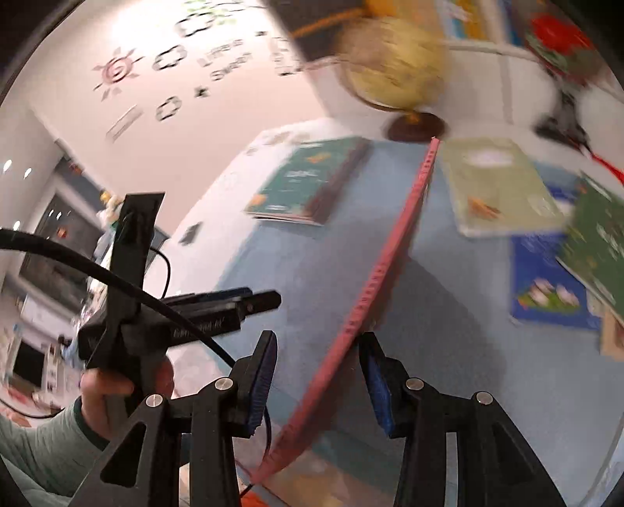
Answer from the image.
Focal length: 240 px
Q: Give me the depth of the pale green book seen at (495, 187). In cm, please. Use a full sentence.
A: Seen from the camera, the pale green book seen at (495, 187) lies at a depth of 26.2 centimetres.
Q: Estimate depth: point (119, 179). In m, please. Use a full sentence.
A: The camera sees point (119, 179) at a depth of 1.003 metres.
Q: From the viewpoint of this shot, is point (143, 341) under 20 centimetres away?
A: Yes.
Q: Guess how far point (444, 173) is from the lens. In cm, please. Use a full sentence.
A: Along the camera's viewing axis, point (444, 173) is 32.3 centimetres out.
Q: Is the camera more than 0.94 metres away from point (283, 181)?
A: No.
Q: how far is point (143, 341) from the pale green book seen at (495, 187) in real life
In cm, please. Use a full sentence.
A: The vector from the pale green book seen at (495, 187) to point (143, 341) has a length of 43.9 centimetres.
